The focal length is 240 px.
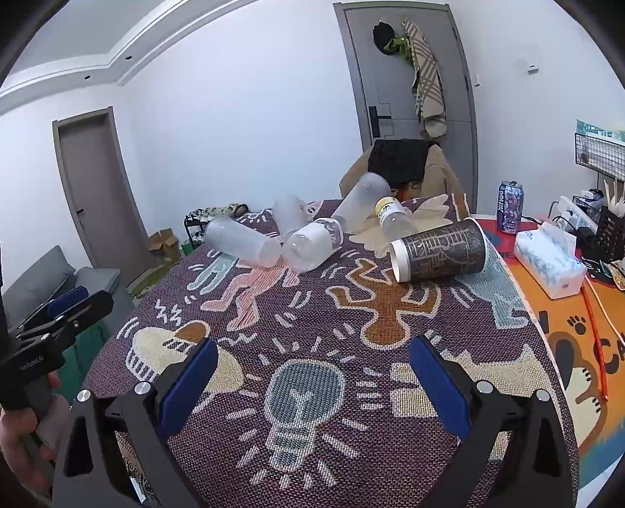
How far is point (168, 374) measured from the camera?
7.1cm

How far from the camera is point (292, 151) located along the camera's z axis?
1.785 m

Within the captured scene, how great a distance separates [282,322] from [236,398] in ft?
0.403

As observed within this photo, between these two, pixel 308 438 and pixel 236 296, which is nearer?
pixel 308 438

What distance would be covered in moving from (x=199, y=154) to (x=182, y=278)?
1.958 meters

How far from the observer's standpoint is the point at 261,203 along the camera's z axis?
2.070 meters

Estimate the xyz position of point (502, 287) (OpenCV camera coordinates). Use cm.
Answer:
(28.5, 4.6, 27.8)

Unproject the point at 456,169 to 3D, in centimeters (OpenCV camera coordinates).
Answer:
(108.6, -66.2, 152.1)

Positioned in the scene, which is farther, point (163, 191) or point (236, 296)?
point (163, 191)

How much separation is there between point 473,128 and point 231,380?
201.3cm

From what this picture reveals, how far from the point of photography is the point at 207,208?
6.892ft

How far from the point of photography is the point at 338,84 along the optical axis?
1.448 m

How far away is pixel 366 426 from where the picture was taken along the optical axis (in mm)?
170

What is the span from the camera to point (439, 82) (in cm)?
116.1

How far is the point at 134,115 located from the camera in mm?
1806

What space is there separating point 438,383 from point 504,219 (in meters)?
0.526

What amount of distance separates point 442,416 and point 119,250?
302.8 cm

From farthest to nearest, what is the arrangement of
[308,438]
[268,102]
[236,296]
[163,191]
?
[163,191]
[268,102]
[236,296]
[308,438]

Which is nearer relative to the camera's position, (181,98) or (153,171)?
(181,98)

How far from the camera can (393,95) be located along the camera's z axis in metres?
1.393

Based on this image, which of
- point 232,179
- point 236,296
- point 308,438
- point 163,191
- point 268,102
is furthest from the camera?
point 163,191

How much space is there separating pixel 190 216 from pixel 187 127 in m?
0.875

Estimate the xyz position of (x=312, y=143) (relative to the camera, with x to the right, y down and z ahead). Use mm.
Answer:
(0, -848, 1723)
